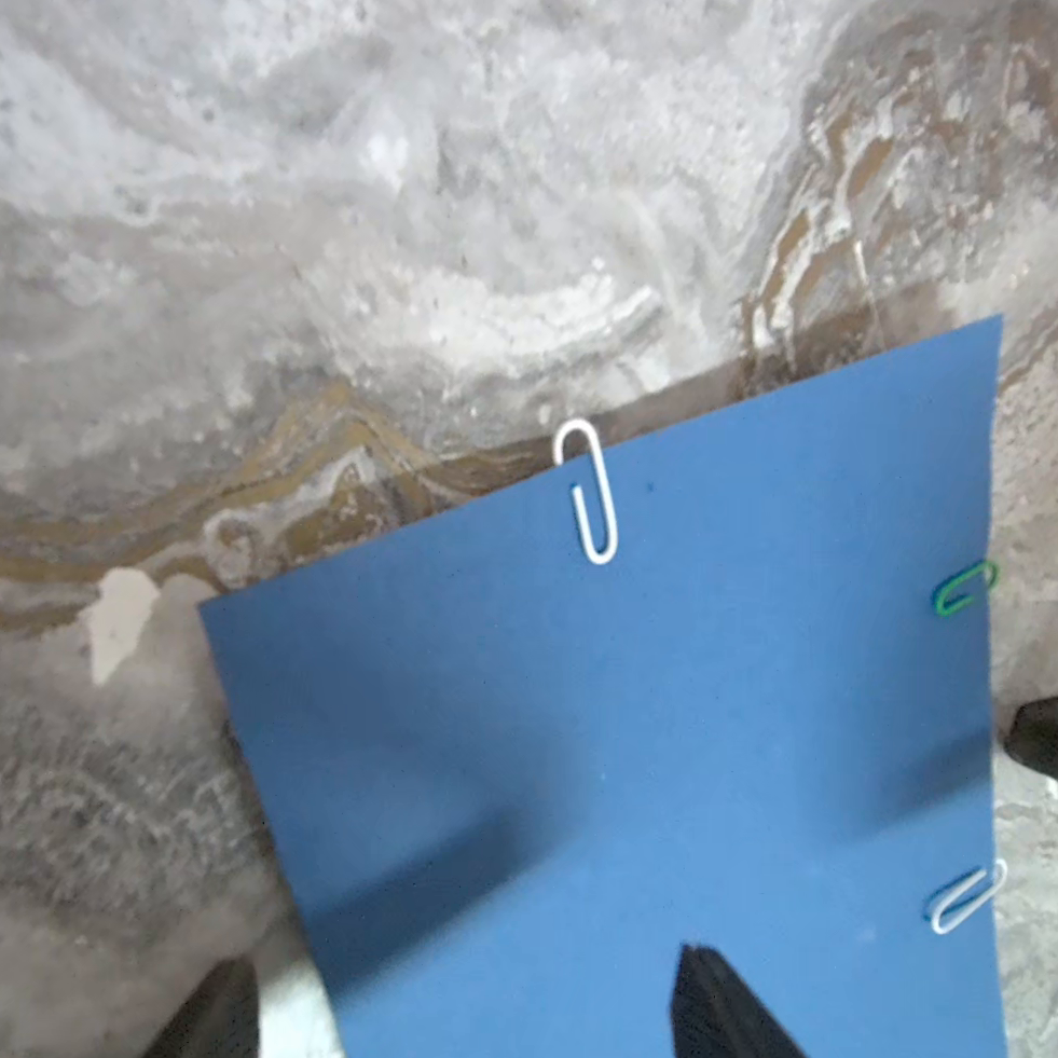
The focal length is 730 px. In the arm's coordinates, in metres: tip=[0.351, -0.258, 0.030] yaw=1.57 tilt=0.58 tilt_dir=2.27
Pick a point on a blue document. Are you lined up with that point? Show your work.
Blue document: pixel (582, 767)
Going straight down, the gripper lands at: (428, 930)
Error right in the picture ≈ 0.026 m
Error up in the picture ≈ 0.020 m
Picture right, in the arm's axes = (cos(yaw), sin(yaw)) = (cos(1.57), sin(1.57)) = (0.001, 1.000)
Picture up, in the arm's axes = (-sin(yaw), cos(yaw)) = (-1.000, 0.001)
Move = error right × picture right + error up × picture up = 0.026 × (0.001, 1.000) + 0.020 × (-1.000, 0.001) = (-0.020, 0.026) m
New position = tip + move = (0.351, -0.258) + (-0.020, 0.026) = (0.331, -0.232) m
Length of the move = √((-0.020)² + 0.026²) = 0.033 m
Lined up (within 0.02 m)? 0.033 ≥ 0.02, so no
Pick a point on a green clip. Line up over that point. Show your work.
Green clip: pixel (985, 569)
Going straight down, the gripper lands at: (428, 930)
Error right in the picture ≈ 0.127 m
Error up in the picture ≈ 0.044 m
Picture right, in the arm's axes = (cos(yaw), sin(yaw)) = (cos(1.57), sin(1.57)) = (0.001, 1.000)
Picture up, in the arm's axes = (-sin(yaw), cos(yaw)) = (-1.000, 0.001)
Move = error right × picture right + error up × picture up = 0.127 × (0.001, 1.000) + 0.044 × (-1.000, 0.001) = (-0.044, 0.127) m
New position = tip + move = (0.351, -0.258) + (-0.044, 0.127) = (0.307, -0.131) m
Length of the move = √((-0.044)² + 0.127²) = 0.134 m
Already lined up (within 0.02 m)? 0.134 ≥ 0.02, so no
